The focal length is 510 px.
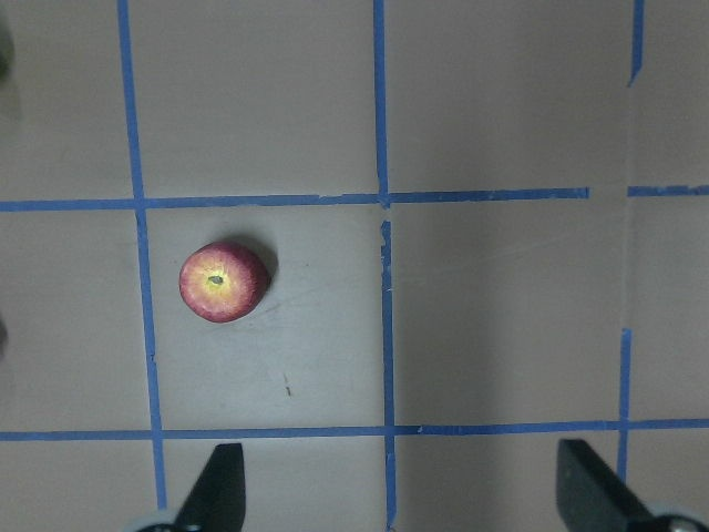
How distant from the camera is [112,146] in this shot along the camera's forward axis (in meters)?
0.494

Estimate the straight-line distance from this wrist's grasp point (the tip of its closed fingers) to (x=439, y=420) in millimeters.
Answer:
387

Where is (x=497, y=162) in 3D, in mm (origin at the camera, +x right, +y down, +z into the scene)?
(135, -102, 494)

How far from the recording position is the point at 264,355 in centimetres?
52.0

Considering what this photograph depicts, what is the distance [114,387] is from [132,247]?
14.6cm

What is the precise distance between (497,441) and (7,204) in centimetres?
54.5

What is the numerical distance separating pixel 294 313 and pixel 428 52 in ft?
0.922

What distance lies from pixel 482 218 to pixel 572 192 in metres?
0.090

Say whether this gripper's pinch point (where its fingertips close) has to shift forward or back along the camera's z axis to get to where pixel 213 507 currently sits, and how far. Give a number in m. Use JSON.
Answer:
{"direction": "back", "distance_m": 0.043}

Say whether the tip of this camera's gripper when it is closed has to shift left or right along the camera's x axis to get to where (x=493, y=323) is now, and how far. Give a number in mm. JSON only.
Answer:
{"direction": "right", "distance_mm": 124}

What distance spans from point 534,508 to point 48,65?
0.655 m

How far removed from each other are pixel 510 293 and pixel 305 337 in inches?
8.24

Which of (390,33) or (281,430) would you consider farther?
(281,430)

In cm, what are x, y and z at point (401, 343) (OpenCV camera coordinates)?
(4.4, 7.5, 51.8)

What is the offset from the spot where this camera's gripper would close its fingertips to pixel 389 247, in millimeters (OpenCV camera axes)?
(19, -78, 345)

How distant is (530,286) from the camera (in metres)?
0.510

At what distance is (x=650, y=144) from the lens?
0.492 meters

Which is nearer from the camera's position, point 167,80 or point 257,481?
point 167,80

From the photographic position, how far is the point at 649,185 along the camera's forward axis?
0.497 m

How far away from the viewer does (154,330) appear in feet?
1.698

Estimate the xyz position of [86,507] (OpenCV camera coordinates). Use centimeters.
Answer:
(-28.6, 25.3, 54.2)

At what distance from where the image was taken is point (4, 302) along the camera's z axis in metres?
0.514

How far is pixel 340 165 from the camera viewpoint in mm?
495

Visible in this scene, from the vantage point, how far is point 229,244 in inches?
18.43

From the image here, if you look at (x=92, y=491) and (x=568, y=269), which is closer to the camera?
(x=568, y=269)
